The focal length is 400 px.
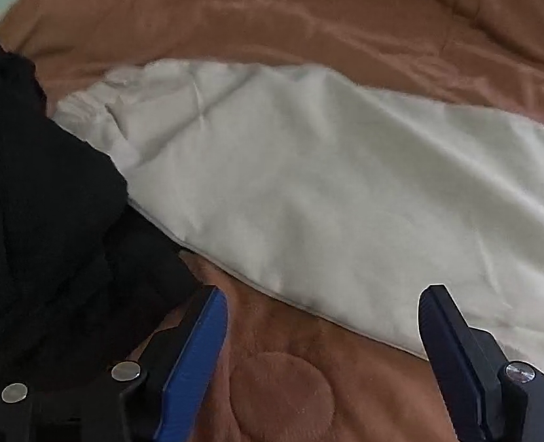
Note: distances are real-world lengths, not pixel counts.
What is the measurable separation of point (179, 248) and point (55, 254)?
0.283ft

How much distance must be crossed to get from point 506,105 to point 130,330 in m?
0.399

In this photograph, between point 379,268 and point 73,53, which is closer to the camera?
point 379,268

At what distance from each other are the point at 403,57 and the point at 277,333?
13.00 inches

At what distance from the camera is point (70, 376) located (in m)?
0.179

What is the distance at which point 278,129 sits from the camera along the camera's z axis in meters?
0.299

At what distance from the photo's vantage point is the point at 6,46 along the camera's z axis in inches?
13.77

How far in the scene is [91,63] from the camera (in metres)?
0.358

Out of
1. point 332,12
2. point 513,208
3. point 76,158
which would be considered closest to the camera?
point 76,158

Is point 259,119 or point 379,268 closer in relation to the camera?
point 379,268

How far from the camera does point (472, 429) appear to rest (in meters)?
0.065

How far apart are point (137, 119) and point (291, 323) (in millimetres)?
190

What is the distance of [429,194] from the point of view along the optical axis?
274mm

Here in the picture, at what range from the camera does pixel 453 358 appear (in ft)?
0.266

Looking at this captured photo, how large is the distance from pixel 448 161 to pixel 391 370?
0.173 meters

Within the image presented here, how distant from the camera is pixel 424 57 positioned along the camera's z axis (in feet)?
1.311

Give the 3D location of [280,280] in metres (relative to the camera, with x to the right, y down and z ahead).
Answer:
(0.005, 0.035, 0.233)

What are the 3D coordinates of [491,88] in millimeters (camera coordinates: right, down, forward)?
(237, -142, 373)

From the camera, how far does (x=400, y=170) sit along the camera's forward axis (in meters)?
0.286

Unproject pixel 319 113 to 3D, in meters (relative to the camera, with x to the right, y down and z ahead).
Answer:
(0.037, -0.086, 0.313)

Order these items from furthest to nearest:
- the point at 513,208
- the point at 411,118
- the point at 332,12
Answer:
the point at 332,12
the point at 411,118
the point at 513,208

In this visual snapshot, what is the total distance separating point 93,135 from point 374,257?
212 mm

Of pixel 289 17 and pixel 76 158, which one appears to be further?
pixel 289 17
